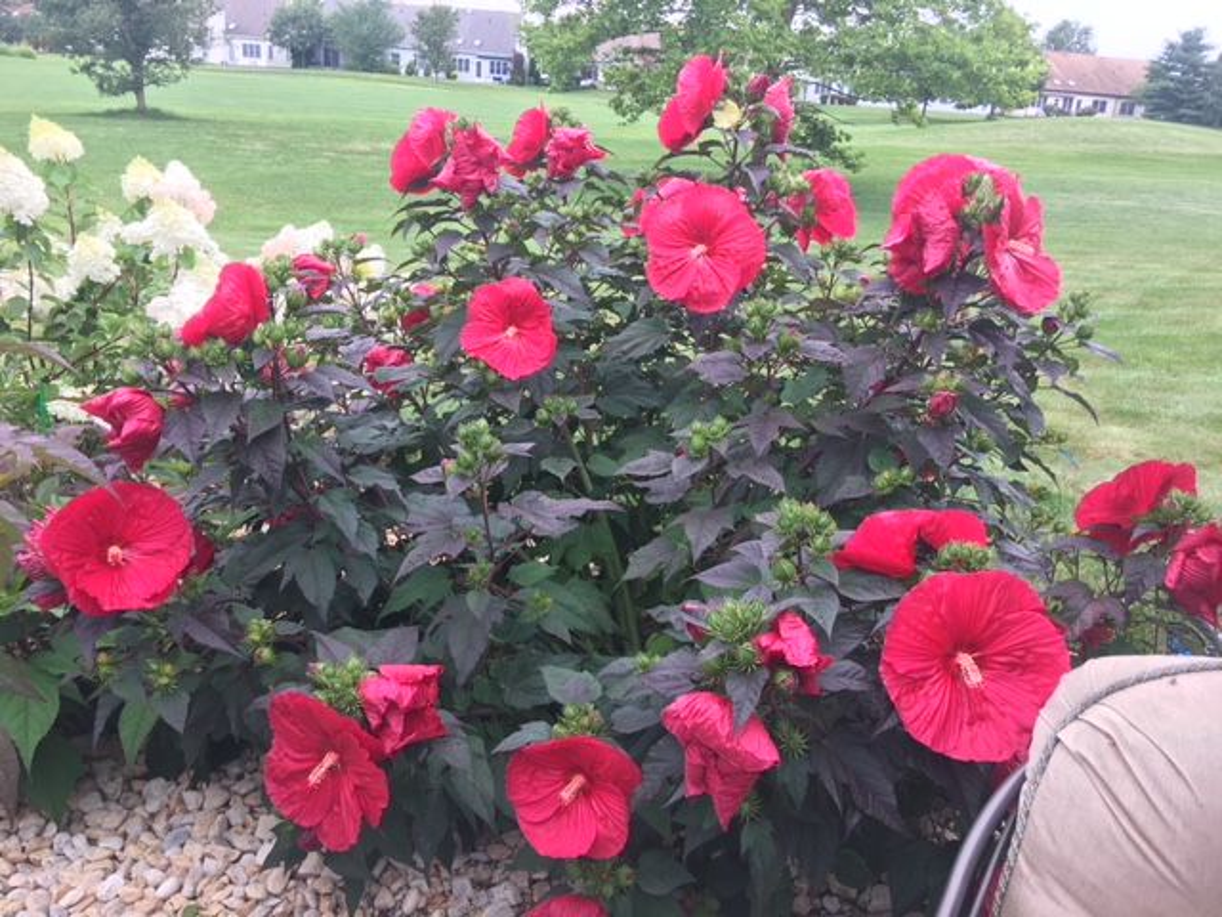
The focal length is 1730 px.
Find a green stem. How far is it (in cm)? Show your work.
Location: (610, 554)
Endpoints: (566, 425), (638, 650)
Span in pixels = √((638 - 566)² + (650 - 425)²) = 236 px
Real span ≈ 34.4 cm
Depth = focal length · real span / span in pixels = 1730 · 34.4 / 236 = 252.2 cm
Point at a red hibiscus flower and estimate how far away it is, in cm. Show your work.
Location: (972, 663)
Endpoints: (967, 759), (976, 574)
Span in pixels = √((976 - 967)² + (759 - 574)²) = 185 px
Real span ≈ 20.3 cm
Depth = focal length · real span / span in pixels = 1730 · 20.3 / 185 = 189.8 cm
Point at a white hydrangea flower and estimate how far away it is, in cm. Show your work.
Location: (168, 232)
Endpoints: (125, 226), (210, 237)
Span in pixels = √((210 - 125)² + (237 - 226)²) = 86 px
Real span ≈ 15.1 cm
Depth = focal length · real span / span in pixels = 1730 · 15.1 / 86 = 303.8 cm
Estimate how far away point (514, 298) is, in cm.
229.4
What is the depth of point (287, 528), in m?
2.326
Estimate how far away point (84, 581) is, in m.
2.100
